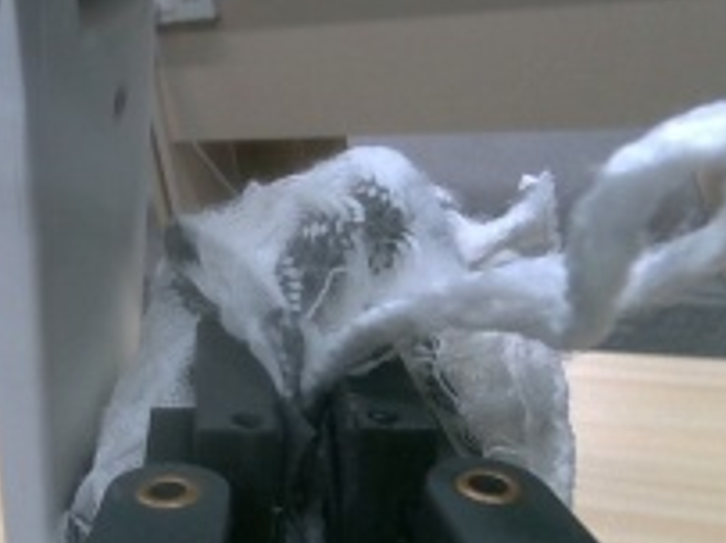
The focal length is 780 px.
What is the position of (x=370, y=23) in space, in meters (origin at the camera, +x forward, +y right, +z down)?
(1.504, 0.005, -0.462)

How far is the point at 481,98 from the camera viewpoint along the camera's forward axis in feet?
5.098

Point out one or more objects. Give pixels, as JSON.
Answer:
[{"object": "white patterned cloth", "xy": [380, 262]}]

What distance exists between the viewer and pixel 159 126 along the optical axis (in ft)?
5.639

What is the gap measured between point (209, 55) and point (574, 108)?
0.712m

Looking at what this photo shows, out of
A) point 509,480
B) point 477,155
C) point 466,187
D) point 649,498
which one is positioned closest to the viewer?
point 509,480

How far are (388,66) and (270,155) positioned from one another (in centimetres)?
52.5

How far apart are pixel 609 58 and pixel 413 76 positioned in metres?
0.337

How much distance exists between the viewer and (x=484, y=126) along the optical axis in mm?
1583

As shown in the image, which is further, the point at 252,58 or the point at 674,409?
the point at 252,58

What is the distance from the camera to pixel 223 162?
1914 millimetres

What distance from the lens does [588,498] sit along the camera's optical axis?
383mm

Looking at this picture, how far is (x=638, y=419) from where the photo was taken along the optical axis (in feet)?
1.407

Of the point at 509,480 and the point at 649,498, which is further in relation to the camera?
the point at 649,498

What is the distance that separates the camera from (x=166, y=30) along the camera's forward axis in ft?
5.201

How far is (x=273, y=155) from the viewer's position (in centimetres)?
197.8

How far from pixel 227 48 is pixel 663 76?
80.1 centimetres

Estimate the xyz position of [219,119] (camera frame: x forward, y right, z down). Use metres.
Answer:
(1.679, -0.313, -0.330)
